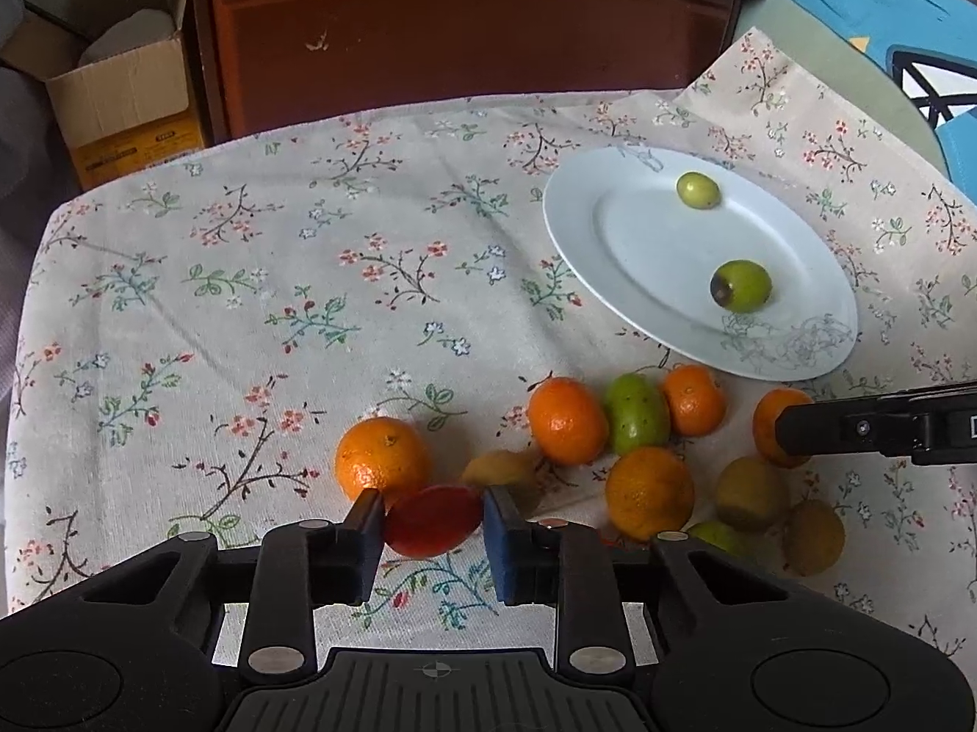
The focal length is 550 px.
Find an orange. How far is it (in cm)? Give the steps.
Position in the image: (569, 426)
Edge pixels: (541, 383), (592, 459)
Apparent size = √((592 - 541)² + (459 - 383)²) = 92 px
Actual size ≈ 3.3 cm
Distance = focal length × actual size / apparent size = 550 × 3.3 / 92 = 19.7 cm
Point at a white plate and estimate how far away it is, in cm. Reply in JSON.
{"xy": [647, 253], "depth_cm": 28.4}
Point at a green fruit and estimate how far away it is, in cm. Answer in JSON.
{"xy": [740, 283], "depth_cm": 24.5}
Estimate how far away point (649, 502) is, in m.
0.167
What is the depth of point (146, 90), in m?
0.367
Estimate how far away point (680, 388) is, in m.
0.204
